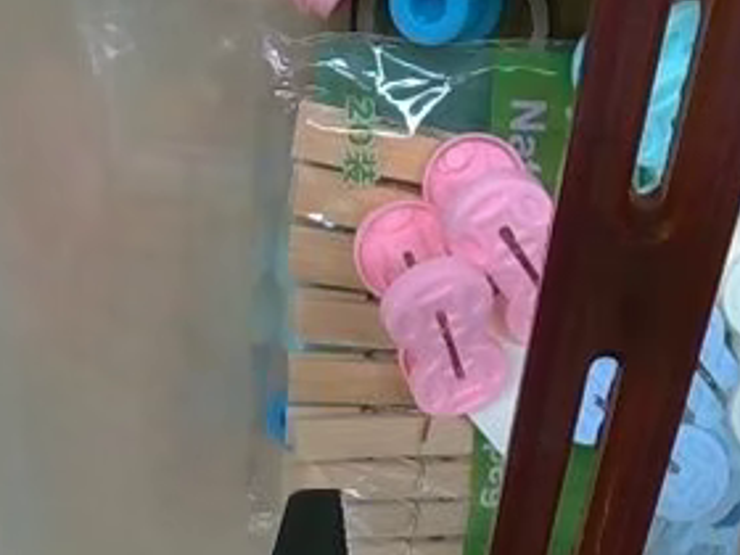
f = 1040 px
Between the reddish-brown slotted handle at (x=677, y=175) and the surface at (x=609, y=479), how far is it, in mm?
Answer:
35 mm
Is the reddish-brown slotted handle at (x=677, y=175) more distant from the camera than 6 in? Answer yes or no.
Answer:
no
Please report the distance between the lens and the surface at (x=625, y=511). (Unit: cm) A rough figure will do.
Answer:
11 cm
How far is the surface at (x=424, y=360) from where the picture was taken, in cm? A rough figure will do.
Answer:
24 cm
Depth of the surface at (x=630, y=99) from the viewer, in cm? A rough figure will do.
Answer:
10 cm
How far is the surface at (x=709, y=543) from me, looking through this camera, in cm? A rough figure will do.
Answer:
28 cm
